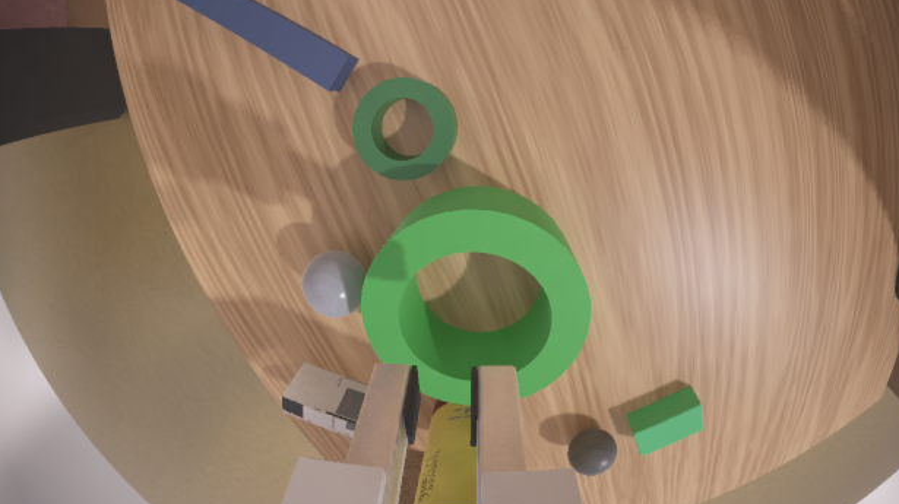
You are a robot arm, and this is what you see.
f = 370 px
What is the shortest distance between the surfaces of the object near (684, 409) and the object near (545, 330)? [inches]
4 in
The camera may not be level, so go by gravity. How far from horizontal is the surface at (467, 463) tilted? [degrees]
90°
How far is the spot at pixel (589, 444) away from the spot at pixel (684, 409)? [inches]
3 in
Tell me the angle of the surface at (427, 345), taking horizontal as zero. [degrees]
90°
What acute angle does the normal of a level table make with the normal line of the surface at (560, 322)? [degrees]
0°
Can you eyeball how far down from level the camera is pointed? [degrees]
67°
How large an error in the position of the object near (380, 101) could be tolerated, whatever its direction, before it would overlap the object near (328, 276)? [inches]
2 in
